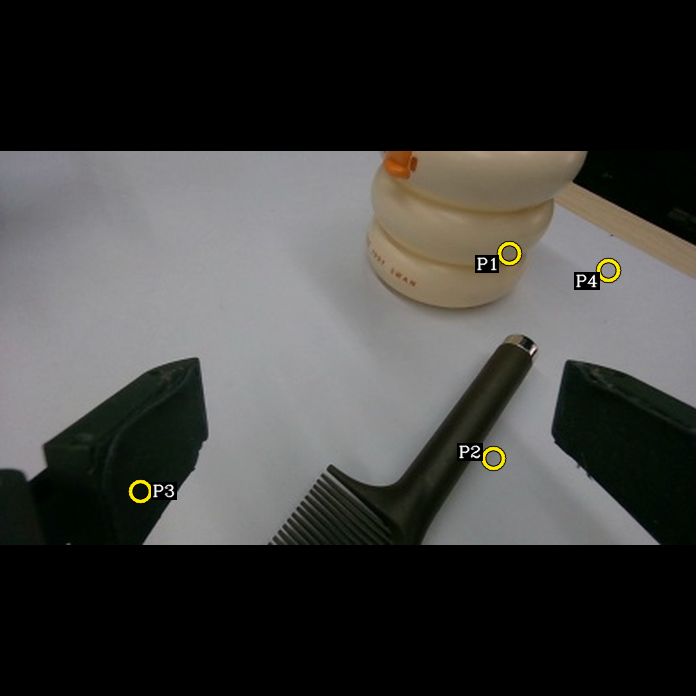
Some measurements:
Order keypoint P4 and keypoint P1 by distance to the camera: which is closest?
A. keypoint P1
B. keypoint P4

A

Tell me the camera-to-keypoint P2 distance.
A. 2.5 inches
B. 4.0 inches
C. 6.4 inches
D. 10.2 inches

C

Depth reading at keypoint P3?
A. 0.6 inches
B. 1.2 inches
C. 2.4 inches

C

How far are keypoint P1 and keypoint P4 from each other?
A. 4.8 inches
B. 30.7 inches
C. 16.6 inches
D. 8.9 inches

A

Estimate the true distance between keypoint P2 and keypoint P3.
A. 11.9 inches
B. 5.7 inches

B

